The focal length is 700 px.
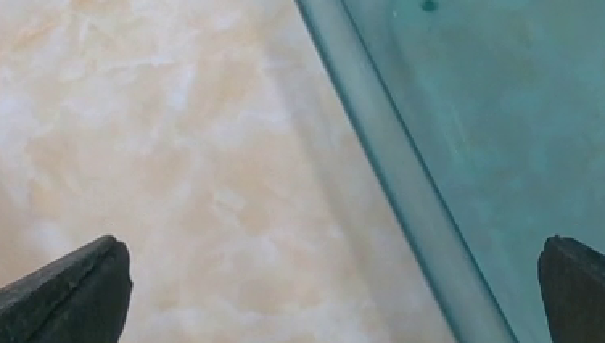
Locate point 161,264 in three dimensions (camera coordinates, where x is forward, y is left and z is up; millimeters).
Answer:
(292, 57, -38)

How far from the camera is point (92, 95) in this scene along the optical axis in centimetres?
33.1

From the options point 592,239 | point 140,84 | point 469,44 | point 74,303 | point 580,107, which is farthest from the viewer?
point 140,84

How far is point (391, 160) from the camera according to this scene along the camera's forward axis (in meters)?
0.202

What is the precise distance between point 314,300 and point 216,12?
0.148 metres

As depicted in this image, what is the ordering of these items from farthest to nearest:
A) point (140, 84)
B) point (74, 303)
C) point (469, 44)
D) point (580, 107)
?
point (140, 84) > point (469, 44) > point (580, 107) > point (74, 303)

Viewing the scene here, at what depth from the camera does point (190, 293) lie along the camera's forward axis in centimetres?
28.5

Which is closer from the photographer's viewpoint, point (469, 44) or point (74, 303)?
point (74, 303)

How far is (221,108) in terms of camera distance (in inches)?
12.37

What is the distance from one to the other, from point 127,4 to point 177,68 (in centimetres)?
4.9

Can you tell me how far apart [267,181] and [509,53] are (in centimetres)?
11.8

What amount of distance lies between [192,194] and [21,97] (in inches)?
4.05

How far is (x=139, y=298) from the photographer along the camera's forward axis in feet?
0.946

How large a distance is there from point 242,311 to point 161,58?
12.7cm

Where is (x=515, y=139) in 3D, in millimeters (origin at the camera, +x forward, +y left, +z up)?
(281, -88, 13)

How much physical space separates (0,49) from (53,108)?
0.049m

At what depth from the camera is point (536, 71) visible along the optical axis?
0.950 ft

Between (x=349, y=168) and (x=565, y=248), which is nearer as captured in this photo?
(x=565, y=248)

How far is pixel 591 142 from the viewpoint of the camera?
0.274 m

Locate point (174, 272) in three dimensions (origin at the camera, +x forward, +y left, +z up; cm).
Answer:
(29.0, 5.2, -4.1)

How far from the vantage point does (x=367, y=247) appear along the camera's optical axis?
0.910 ft

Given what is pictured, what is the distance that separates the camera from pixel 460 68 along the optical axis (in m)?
0.298
